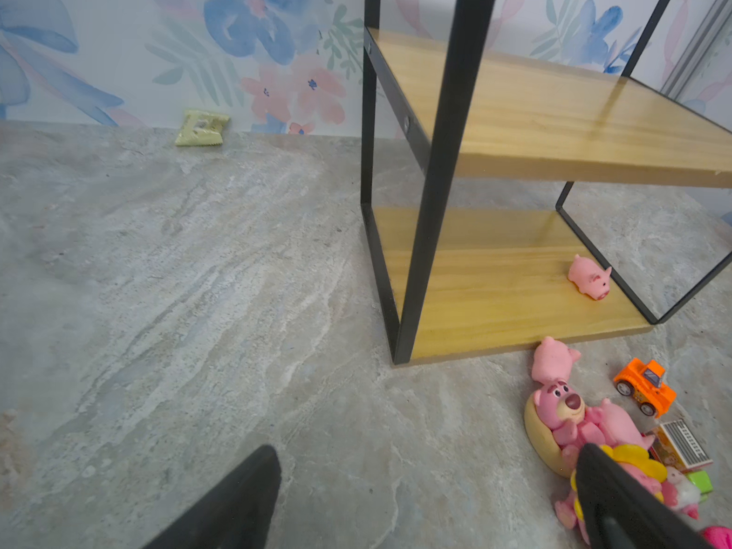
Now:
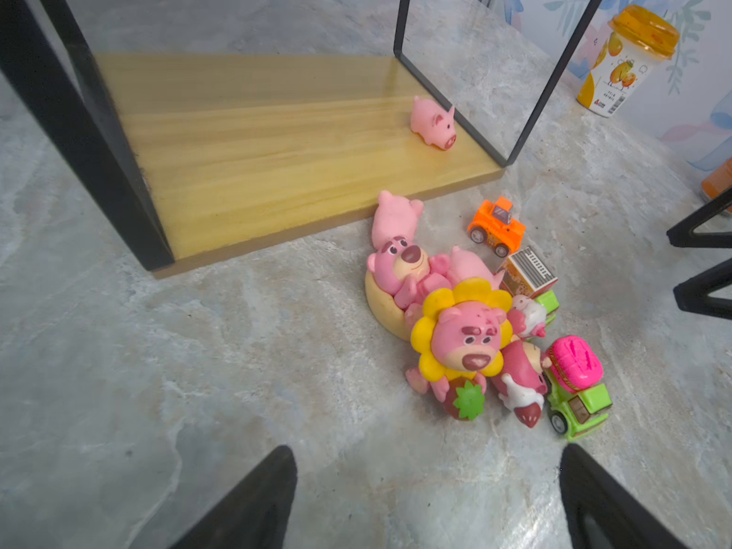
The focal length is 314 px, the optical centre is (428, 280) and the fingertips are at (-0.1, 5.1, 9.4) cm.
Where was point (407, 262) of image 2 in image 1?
[568, 407]
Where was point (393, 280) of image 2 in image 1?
[555, 419]
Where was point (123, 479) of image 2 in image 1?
[367, 508]
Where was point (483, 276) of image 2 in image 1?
[637, 439]
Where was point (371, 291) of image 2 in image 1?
[530, 418]
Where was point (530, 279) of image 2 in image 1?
[682, 454]
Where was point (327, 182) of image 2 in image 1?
[501, 316]
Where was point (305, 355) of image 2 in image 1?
[477, 457]
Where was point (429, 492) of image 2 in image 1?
out of view
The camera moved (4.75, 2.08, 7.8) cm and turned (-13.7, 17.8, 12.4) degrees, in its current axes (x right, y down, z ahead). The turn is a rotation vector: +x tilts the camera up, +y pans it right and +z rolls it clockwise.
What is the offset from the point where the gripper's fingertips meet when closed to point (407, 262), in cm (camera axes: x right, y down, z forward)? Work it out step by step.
Same point in image 1: (568, 407)
Lens distortion: small
With the camera's turn undone = (568, 407) rotated by (13.7, -17.8, -12.4) degrees = (471, 301)
Shift in x = 471 - 407 = 64 px
Pixels from centre = 471 - 428 = 43 px
Depth = (focal length * move right - pixels from centre * move ahead) / shift = (314 * 4.75 - 43 * 7.8) / 64 = (1491.5 - 335.4) / 64 = 1156.1 / 64 = 18.1 cm
Right of the camera = (x - centre x) * depth / focal length = (407 - 428) * 18.1 / 314 = -1.2 cm
Down from the camera = (y - centre y) * depth / focal length = (262 - 280) * 18.1 / 314 = -1.0 cm
From the fingertips = (right, down, depth) - fingertips = (-1.2, -1.0, 18.1) - (-0.1, 5.1, 9.4) = (-1.1, -6.1, 8.7) cm
Between the fingers? no
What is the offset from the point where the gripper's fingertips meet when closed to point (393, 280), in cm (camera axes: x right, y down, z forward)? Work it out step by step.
Same point in image 1: (555, 419)
Lens distortion: small
With the camera's turn undone = (555, 419) rotated by (13.7, -17.8, -12.4) degrees = (462, 313)
Shift in x = 462 - 393 = 69 px
Pixels from centre = 462 - 428 = 34 px
Depth = (focal length * move right - pixels from centre * move ahead) / shift = (314 * 4.75 - 34 * 7.8) / 69 = (1491.5 - 265.2) / 69 = 1226.3 / 69 = 17.8 cm
Right of the camera = (x - centre x) * depth / focal length = (393 - 428) * 17.8 / 314 = -2.0 cm
Down from the camera = (y - centre y) * depth / focal length = (280 - 280) * 17.8 / 314 = 0.0 cm
From the fingertips = (right, down, depth) - fingertips = (-2.0, 0.0, 17.8) - (-0.1, 5.1, 9.4) = (-1.9, -5.1, 8.4) cm
Between the fingers? no
